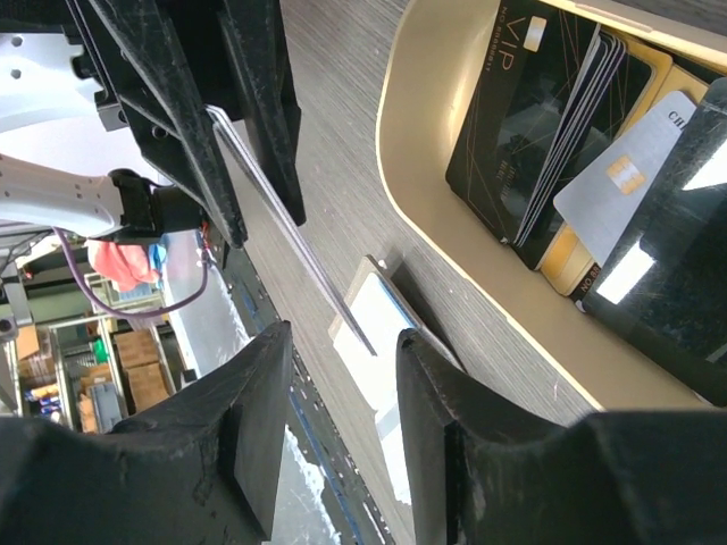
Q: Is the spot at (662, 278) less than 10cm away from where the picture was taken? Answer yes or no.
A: No.
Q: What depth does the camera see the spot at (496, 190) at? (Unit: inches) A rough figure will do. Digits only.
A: 8
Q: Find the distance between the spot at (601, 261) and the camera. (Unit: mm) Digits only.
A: 174
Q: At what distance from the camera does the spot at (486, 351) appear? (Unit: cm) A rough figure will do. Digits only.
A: 26
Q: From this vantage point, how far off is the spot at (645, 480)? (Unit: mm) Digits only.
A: 32
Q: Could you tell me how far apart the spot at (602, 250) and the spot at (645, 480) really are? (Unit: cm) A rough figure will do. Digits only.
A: 16
